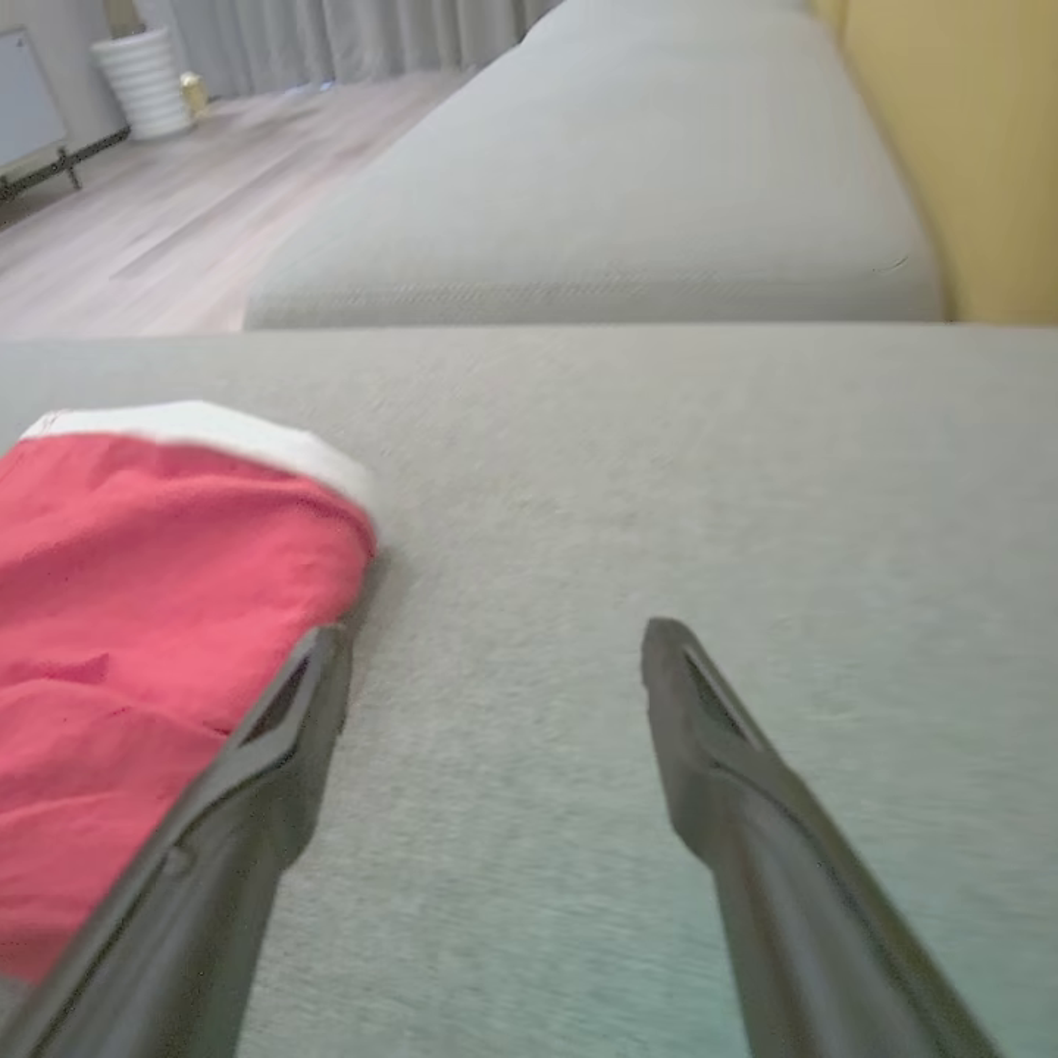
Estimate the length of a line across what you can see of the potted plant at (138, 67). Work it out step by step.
Actual size ≈ 28.9 cm
Edges: (104, 76), (174, 58)
Apparent size = √((174 − 104)² + (76 − 58)²) = 72 px
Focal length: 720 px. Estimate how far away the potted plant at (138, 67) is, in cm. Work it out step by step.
Depth = focal length × actual size ÷ apparent size = 720 × 28.9 ÷ 72 = 289.0 cm
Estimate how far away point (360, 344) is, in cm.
39.7
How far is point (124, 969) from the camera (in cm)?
6.1
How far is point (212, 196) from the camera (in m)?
2.180
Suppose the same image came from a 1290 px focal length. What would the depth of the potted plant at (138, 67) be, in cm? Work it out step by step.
Depth = focal length × actual size ÷ apparent size = 1290 × 28.9 ÷ 72 = 517.8 cm
